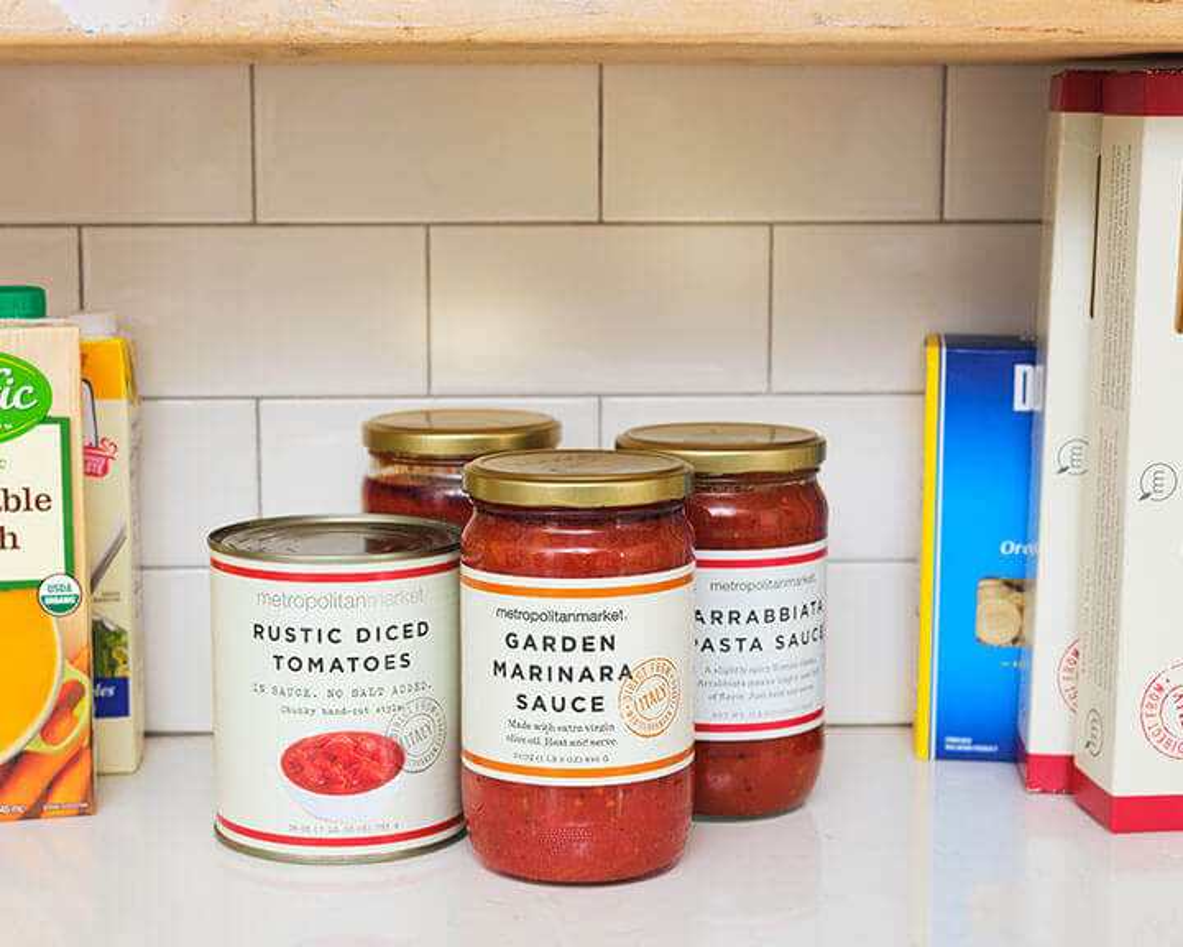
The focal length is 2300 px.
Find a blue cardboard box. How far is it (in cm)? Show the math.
Pixel: (975, 543)
Edge pixels: (965, 757), (981, 336)
Apparent span = √((981 - 965)² + (757 - 336)²) = 421 px
Real span ≈ 18.7 cm
Distance from the camera = focal length × real span / apparent span = 2300 × 18.7 / 421 = 102.2 cm
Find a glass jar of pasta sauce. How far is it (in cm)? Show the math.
Pixel: (577, 665)
Edge pixels: (577, 451), (577, 882)
Apparent span = 882 - 451 = 431 px
Real span ≈ 16.3 cm
Distance from the camera = focal length × real span / apparent span = 2300 × 16.3 / 431 = 87.0 cm
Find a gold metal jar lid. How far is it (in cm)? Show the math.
Pixel: (577, 479)
Edge pixels: (465, 479), (690, 479)
Apparent span = 690 - 465 = 225 px
Real span ≈ 8.4 cm
Distance from the camera = focal length × real span / apparent span = 2300 × 8.4 / 225 = 85.9 cm
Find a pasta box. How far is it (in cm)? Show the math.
Pixel: (1060, 436)
Edge pixels: (1045, 791), (1075, 71)
Apparent span = √((1075 - 1045)² + (791 - 71)²) = 721 px
Real span ≈ 30.3 cm
Distance from the camera = focal length × real span / apparent span = 2300 × 30.3 / 721 = 96.7 cm
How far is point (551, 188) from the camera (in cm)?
107.1
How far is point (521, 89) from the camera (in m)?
1.064
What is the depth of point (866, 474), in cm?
109.6
